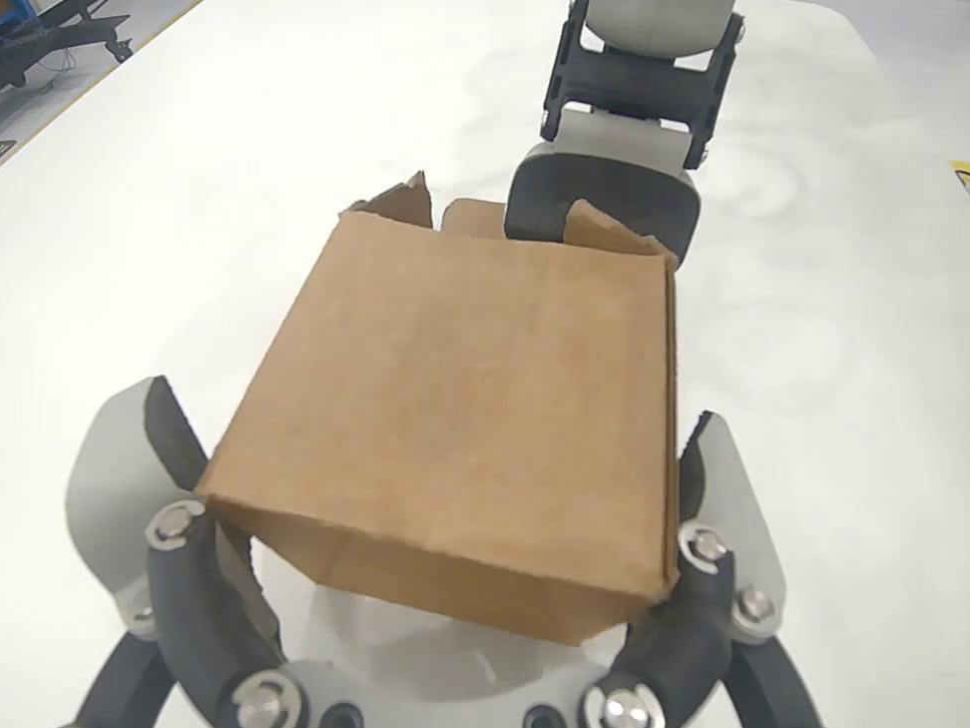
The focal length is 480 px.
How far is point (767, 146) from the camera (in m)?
0.27
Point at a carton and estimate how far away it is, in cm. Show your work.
Position in the image: (459, 396)
Edge pixels: (264, 359), (675, 464)
Apparent size = √((675 - 264)² + (464 - 359)²) = 424 px
Actual size ≈ 8.0 cm
Depth = focal length · actual size / apparent size = 480 · 8.0 / 424 = 9.1 cm
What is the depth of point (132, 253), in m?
0.24
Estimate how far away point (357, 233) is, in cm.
11.8
